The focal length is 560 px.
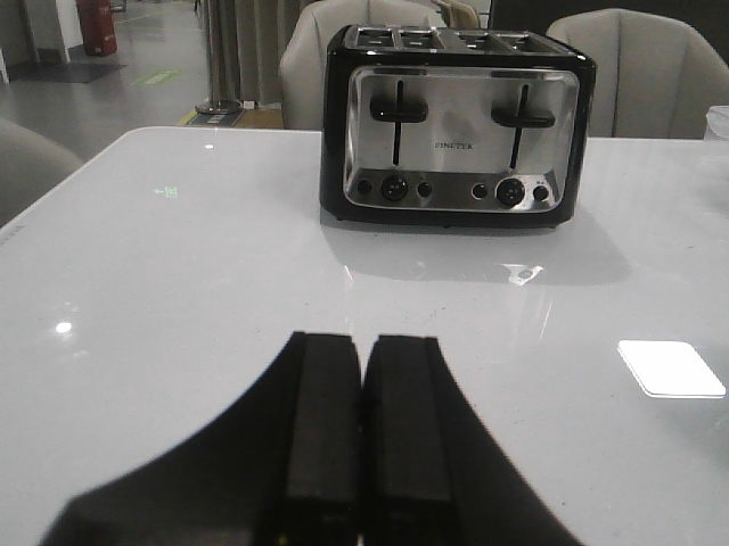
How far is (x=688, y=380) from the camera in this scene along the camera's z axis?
1.247 feet

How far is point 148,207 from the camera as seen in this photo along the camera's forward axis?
0.609 meters

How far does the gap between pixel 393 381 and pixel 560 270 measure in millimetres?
452

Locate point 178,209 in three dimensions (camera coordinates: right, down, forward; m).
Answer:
(-0.203, -0.041, 0.609)

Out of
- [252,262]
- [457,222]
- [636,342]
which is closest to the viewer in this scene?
[636,342]

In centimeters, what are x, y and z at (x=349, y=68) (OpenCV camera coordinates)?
(-1.5, -16.4, 51.4)

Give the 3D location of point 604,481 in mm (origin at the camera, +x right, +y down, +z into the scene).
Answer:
(129, 127, 305)

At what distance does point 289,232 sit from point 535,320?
256mm

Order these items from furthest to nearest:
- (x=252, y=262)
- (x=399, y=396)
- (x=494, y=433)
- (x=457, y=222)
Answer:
1. (x=457, y=222)
2. (x=252, y=262)
3. (x=494, y=433)
4. (x=399, y=396)

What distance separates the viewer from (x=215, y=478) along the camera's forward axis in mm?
68

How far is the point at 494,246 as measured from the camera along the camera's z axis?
555mm

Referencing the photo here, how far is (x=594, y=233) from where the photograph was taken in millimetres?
588

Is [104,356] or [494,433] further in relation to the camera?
[104,356]

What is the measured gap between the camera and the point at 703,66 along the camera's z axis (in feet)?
4.612

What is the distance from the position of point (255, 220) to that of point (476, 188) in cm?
23.2

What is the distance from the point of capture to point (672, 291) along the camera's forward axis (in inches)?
19.19

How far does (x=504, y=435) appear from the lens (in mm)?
331

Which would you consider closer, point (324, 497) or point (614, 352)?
point (324, 497)

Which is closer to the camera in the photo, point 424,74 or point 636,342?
point 636,342

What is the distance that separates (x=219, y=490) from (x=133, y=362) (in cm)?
34.6

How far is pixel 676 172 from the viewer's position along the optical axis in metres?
0.774

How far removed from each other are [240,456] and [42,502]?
0.892 feet

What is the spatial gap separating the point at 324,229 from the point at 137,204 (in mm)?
214
